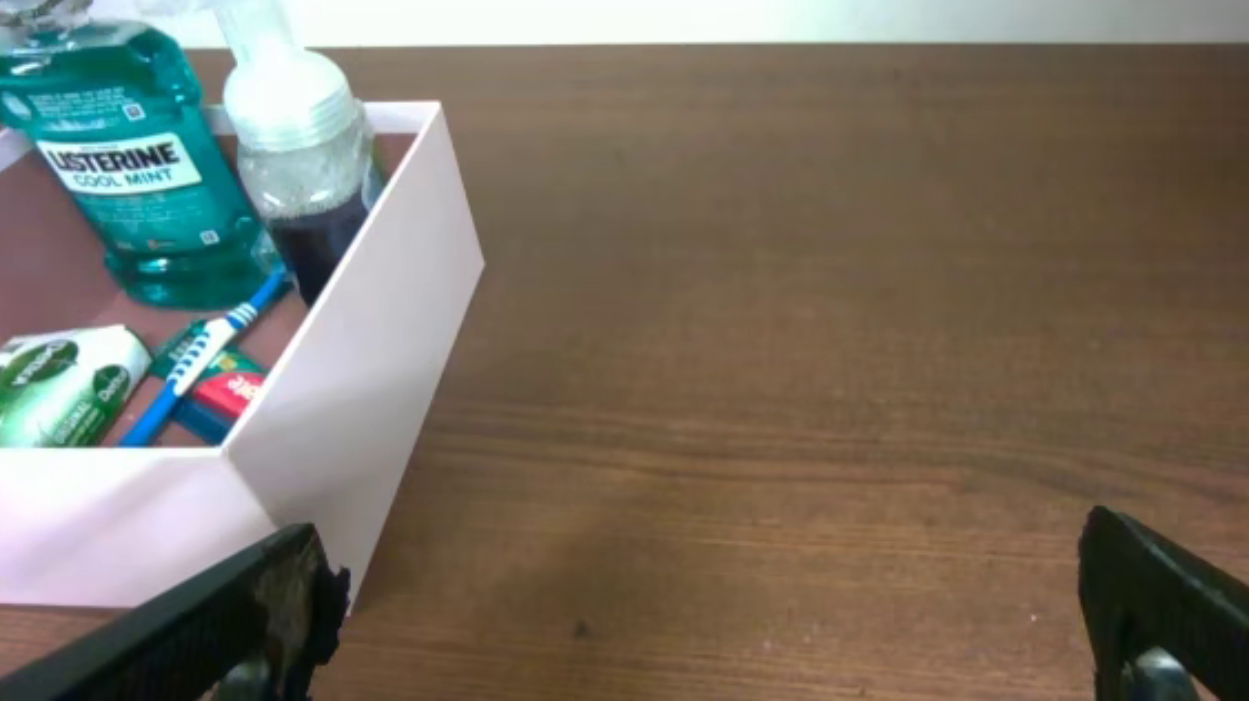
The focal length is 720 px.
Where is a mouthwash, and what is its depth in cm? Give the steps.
Position in the image: (87, 83)
Opposite edges: (45, 154), (181, 54)
Size in pixels = √((181 − 45)² + (154 − 54)²) = 169 px
True size ≈ 7.0 cm
Distance from the camera = focal length × true size / size in pixels = 720 × 7.0 / 169 = 29.8 cm
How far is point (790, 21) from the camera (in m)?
0.576
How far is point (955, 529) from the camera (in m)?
0.258
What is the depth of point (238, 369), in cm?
30.5
